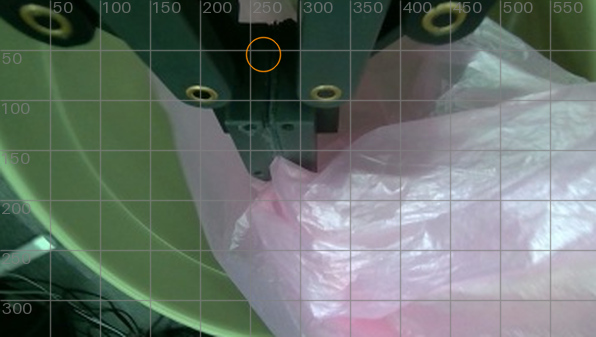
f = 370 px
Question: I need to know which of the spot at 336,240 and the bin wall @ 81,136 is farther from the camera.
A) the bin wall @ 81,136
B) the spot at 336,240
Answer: A) the bin wall @ 81,136

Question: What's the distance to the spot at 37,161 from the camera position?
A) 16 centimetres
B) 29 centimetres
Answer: A) 16 centimetres

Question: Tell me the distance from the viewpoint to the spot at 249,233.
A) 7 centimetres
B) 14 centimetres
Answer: B) 14 centimetres

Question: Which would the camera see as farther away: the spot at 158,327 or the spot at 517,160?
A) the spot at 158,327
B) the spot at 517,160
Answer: A) the spot at 158,327

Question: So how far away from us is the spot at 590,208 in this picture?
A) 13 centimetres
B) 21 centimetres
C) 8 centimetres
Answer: C) 8 centimetres

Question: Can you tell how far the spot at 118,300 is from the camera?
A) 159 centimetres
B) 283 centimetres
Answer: A) 159 centimetres

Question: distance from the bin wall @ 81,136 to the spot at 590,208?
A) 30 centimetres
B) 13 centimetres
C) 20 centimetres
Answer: C) 20 centimetres

